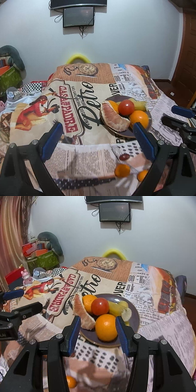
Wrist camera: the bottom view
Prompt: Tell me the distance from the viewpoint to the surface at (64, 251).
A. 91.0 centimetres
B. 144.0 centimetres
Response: B.

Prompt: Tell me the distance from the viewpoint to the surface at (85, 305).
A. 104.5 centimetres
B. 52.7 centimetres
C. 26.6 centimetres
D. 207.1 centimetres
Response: C.

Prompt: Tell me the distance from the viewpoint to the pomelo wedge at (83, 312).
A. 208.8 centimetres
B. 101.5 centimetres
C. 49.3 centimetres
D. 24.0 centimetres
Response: D.

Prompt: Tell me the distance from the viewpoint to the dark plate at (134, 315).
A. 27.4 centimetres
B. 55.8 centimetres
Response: A.

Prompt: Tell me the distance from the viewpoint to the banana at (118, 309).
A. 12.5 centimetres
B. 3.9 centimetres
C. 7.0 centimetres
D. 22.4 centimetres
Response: D.

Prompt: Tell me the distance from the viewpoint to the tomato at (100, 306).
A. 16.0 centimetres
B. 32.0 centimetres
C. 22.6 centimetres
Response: C.

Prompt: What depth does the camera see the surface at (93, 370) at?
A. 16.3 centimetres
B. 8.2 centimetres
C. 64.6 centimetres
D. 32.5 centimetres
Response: A.

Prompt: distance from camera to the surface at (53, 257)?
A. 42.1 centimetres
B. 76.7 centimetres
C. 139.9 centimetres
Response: C.

